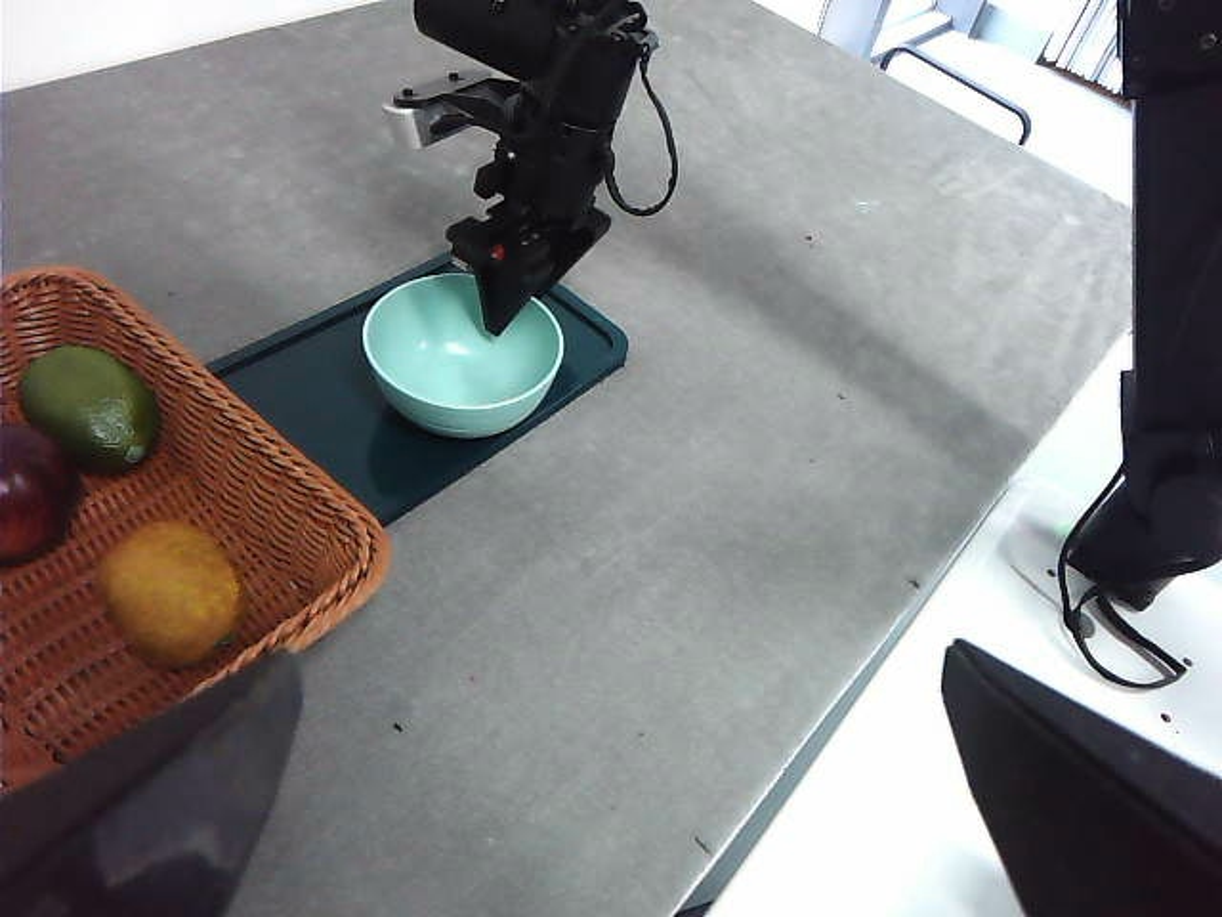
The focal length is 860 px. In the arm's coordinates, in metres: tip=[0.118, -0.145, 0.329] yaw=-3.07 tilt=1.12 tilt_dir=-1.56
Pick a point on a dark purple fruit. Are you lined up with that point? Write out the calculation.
Dark purple fruit: pixel (33, 490)
Spot straight below the gripper: below the picture
Offset right in the picture ≈ -0.253 m
Offset up in the picture ≈ 0.210 m
Picture right, in the arm's axes = (cos(yaw), sin(yaw)) = (cos(-3.07), sin(-3.07)) = (-0.997, -0.072)
Picture up, in the arm's axes = (-sin(yaw), cos(yaw)) = (0.072, -0.997)
Move = offset right · picture right + offset up · picture up = -0.253 · (-0.997, -0.072) + 0.210 · (0.072, -0.997) = (0.267, -0.191) m
Goal = tip + move = (0.118, -0.145) + (0.267, -0.191) = (0.385, -0.336) m
Distance to move = √(0.267² + (-0.191)²) = 0.328 m
Lined up (within 0.02 m)? 0.328 ≥ 0.02, so no
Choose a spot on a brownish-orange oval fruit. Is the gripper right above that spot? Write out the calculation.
Brownish-orange oval fruit: pixel (168, 595)
Spot straight below the gripper: below the picture
Offset right in the picture ≈ -0.177 m
Offset up in the picture ≈ 0.163 m
Picture right, in the arm's axes = (cos(yaw), sin(yaw)) = (cos(-3.07), sin(-3.07)) = (-0.997, -0.072)
Picture up, in the arm's axes = (-sin(yaw), cos(yaw)) = (0.072, -0.997)
Move = offset right · picture right + offset up · picture up = -0.177 · (-0.997, -0.072) + 0.163 · (0.072, -0.997) = (0.188, -0.150) m
Goal = tip + move = (0.118, -0.145) + (0.188, -0.150) = (0.306, -0.295) m
Distance to move = √(0.188² + (-0.150)²) = 0.241 m
Lined up (within 0.02 m)? 0.241 ≥ 0.02, so no
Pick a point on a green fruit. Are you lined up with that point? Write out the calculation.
Green fruit: pixel (88, 405)
Spot straight below the gripper: below the picture
Offset right in the picture ≈ -0.247 m
Offset up in the picture ≈ 0.262 m
Picture right, in the arm's axes = (cos(yaw), sin(yaw)) = (cos(-3.07), sin(-3.07)) = (-0.997, -0.072)
Picture up, in the arm's axes = (-sin(yaw), cos(yaw)) = (0.072, -0.997)
Move = offset right · picture right + offset up · picture up = -0.247 · (-0.997, -0.072) + 0.262 · (0.072, -0.997) = (0.265, -0.243) m
Goal = tip + move = (0.118, -0.145) + (0.265, -0.243) = (0.383, -0.388) m
Distance to move = √(0.265² + (-0.243)²) = 0.360 m
Lined up (within 0.02 m)? 0.360 ≥ 0.02, so no
